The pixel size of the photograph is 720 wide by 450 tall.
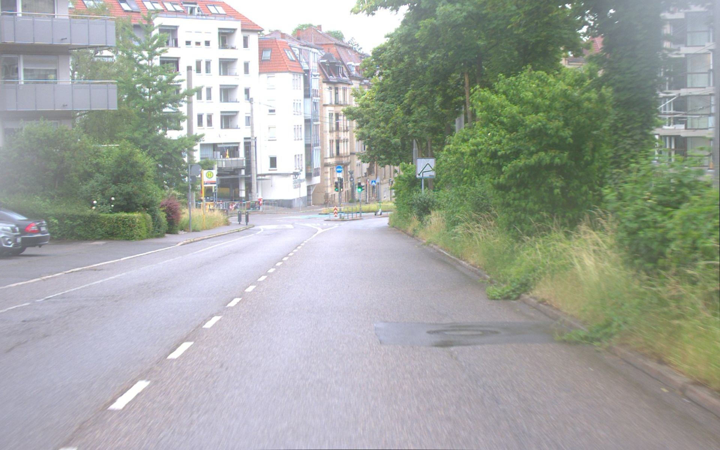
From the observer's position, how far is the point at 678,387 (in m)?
10.3

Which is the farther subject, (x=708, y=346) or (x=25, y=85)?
(x=25, y=85)

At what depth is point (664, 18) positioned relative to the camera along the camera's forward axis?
54.0ft

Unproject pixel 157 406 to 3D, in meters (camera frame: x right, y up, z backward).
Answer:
(-1.46, -1.35, -9.36)

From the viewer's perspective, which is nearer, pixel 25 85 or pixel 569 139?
pixel 569 139

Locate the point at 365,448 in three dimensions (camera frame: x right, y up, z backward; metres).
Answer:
(0.05, -1.38, -7.84)

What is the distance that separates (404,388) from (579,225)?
1294 cm

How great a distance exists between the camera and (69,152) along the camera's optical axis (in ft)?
174

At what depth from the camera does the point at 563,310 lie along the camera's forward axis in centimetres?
1642

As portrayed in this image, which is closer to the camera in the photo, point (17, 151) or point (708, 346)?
point (708, 346)

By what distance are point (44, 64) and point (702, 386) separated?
49.7m

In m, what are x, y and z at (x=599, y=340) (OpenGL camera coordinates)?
(2.50, -1.24, -13.30)

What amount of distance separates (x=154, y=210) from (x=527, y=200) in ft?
102

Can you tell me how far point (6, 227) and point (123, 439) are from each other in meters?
27.8

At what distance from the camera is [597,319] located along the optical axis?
14504 millimetres

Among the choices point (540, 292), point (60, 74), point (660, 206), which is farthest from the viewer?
point (60, 74)

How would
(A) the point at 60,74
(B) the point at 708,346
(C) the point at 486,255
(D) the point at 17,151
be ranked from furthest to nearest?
(A) the point at 60,74 > (D) the point at 17,151 > (C) the point at 486,255 > (B) the point at 708,346

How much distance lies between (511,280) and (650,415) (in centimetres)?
1280

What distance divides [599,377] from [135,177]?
4269cm

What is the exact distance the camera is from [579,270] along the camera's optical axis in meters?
17.3

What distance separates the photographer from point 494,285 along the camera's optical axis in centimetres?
2212

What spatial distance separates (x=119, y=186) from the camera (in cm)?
5213

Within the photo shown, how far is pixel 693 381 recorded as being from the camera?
1015 cm
